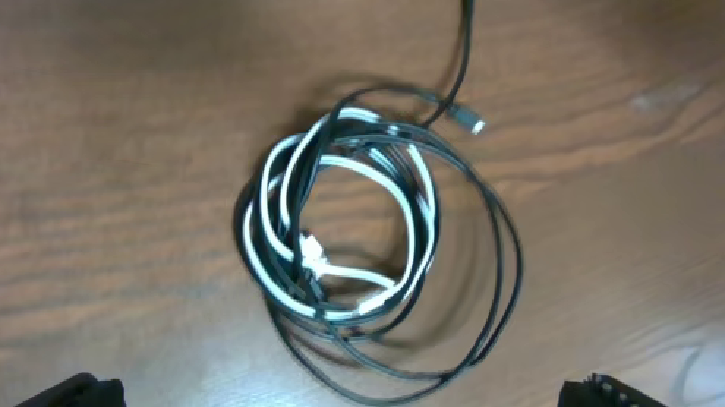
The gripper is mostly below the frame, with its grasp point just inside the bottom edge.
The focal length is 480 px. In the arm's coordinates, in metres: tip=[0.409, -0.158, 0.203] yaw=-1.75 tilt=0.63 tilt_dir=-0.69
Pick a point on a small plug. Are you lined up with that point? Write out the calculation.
Small plug: pixel (473, 122)
Where the gripper would land if it went straight down: (228, 314)
Error right in the image ≈ 0.167 m
Error up in the image ≈ 0.136 m
Image right, in the arm's axes = (cos(yaw), sin(yaw)) = (cos(-1.75), sin(-1.75)) = (-0.178, -0.984)
Image up, in the arm's axes = (-sin(yaw), cos(yaw)) = (0.984, -0.178)
Move = error right × image right + error up × image up = 0.167 × (-0.178, -0.984) + 0.136 × (0.984, -0.178) = (0.104, -0.189) m
Target = tip + move = (0.409, -0.158) + (0.104, -0.189) = (0.513, -0.347) m
Distance to move = √(0.104² + (-0.189)²) = 0.216 m
Lined up (within 0.02 m)? 0.216 ≥ 0.02, so no
